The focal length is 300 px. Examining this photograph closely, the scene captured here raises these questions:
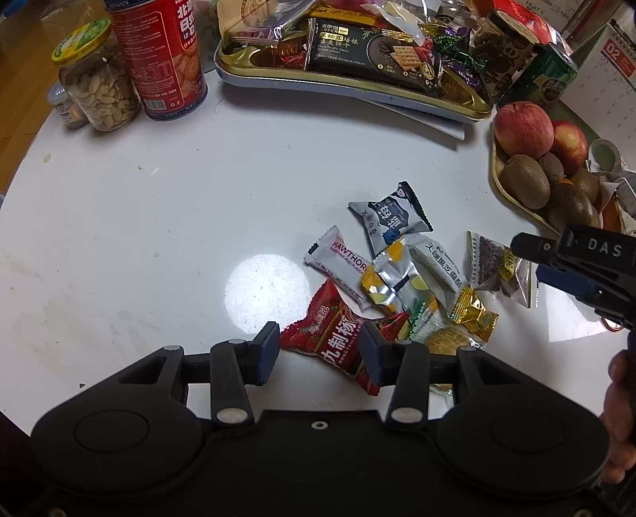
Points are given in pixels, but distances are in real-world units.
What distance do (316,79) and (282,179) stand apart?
0.100 meters

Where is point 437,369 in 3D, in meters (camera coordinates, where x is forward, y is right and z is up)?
(0.094, 0.041, -0.039)

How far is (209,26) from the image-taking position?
209 millimetres

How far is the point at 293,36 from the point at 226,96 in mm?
98

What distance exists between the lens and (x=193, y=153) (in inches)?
9.83

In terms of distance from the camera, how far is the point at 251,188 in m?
0.247

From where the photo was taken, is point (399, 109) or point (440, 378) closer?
point (440, 378)

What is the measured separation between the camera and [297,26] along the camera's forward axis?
224 millimetres

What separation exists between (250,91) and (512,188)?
0.305 m

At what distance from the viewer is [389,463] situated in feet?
0.151

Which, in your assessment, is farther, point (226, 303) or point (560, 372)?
point (560, 372)

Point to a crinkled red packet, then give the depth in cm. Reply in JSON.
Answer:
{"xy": [336, 346], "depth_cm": 18.8}

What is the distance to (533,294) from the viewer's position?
227mm

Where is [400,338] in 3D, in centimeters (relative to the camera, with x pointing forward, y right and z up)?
(20.9, 5.9, -5.9)

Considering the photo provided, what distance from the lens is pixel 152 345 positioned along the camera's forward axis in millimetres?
199

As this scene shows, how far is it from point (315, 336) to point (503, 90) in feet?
1.329

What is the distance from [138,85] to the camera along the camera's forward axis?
0.682 ft

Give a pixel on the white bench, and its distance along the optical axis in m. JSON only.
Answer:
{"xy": [158, 223], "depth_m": 0.227}

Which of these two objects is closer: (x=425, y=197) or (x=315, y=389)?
(x=315, y=389)
